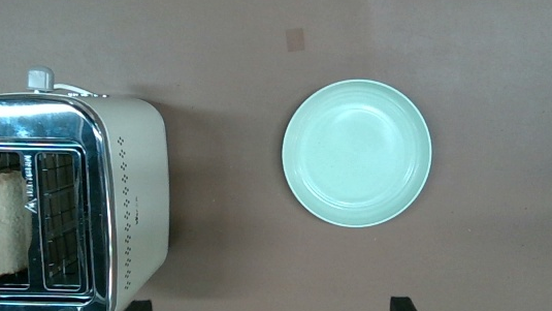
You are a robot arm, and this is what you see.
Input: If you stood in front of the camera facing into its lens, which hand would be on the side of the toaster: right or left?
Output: right
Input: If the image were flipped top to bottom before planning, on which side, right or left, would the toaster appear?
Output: left
